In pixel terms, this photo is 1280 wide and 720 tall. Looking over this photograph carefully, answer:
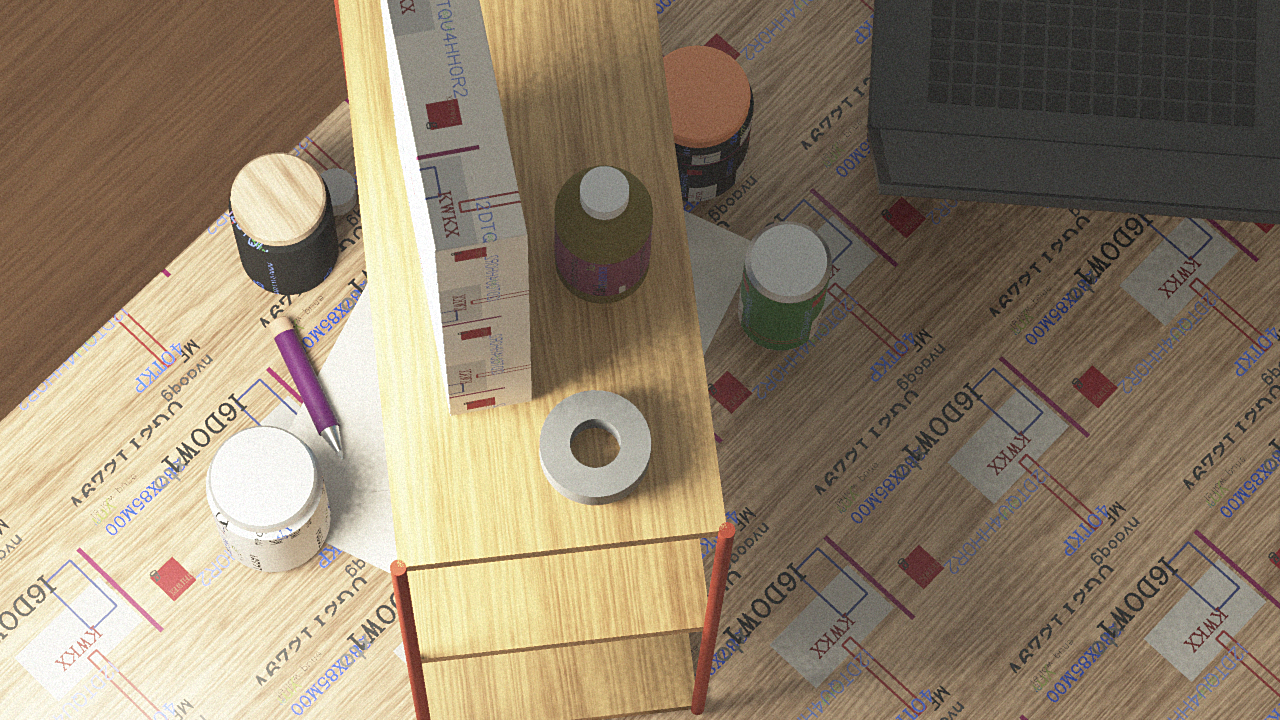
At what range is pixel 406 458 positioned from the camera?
222.2 centimetres

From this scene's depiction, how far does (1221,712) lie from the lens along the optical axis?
2.70 metres

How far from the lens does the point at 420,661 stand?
2.43 m

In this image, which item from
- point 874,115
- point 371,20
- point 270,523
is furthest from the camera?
point 874,115

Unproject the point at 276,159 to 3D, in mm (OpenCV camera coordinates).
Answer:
(-277, -153, 2694)

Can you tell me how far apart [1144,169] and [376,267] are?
743mm

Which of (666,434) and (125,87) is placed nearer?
(666,434)

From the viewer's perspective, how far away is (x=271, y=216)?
2679 mm

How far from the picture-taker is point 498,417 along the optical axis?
223.2cm

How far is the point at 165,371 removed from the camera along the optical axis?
2.77m

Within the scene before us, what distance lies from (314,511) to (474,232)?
72.4cm

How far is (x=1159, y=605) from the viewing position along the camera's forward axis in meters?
2.73

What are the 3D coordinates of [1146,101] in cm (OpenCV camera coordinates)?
(40.7, -20.8, 284.3)

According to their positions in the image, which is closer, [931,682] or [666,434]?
[666,434]

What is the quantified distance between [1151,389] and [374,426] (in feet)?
2.00

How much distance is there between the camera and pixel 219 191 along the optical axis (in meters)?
3.66

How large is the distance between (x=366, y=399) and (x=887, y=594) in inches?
17.04
